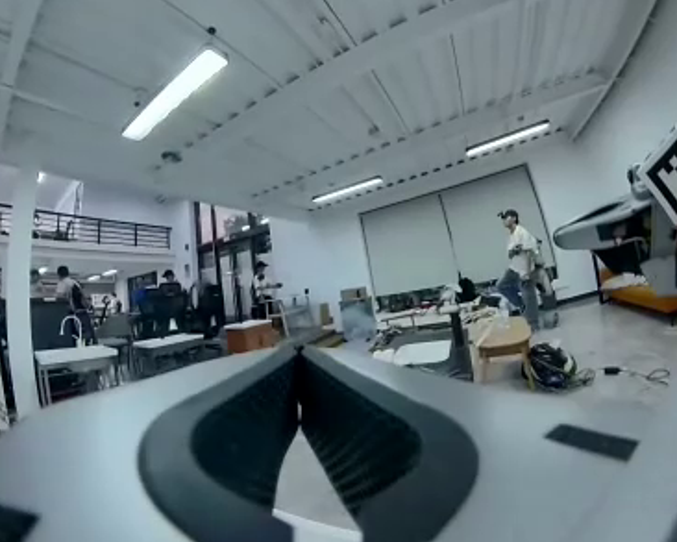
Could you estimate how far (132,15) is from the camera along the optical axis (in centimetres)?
95.3

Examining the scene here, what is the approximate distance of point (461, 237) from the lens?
5129mm

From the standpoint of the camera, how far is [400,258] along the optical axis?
5.446m

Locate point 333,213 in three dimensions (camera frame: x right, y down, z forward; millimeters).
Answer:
(-80, -1157, 5629)

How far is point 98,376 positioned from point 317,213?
4.652 metres

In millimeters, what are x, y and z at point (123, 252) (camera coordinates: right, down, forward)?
(-4363, -215, 4731)

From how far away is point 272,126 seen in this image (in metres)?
2.657

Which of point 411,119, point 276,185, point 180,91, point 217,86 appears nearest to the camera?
point 180,91

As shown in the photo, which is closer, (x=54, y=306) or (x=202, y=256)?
(x=54, y=306)

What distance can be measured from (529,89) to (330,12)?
2886mm

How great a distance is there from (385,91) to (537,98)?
208.6 centimetres

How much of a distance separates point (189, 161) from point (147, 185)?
2.792 ft

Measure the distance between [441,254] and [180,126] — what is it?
15.517 feet

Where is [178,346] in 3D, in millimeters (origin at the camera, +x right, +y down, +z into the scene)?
(-1744, 916, 2850)

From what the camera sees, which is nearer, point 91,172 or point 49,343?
point 49,343

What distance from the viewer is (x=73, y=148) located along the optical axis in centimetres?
197.0

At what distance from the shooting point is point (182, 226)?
17.560 feet

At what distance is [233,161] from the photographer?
3.223 meters

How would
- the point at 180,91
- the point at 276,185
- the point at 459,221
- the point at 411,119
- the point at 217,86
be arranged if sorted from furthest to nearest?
the point at 459,221
the point at 276,185
the point at 411,119
the point at 217,86
the point at 180,91

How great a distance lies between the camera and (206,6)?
1.091 m

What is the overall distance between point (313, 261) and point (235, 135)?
3.685 meters

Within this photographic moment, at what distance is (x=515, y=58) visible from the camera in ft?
7.089

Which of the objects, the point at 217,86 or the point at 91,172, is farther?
the point at 91,172
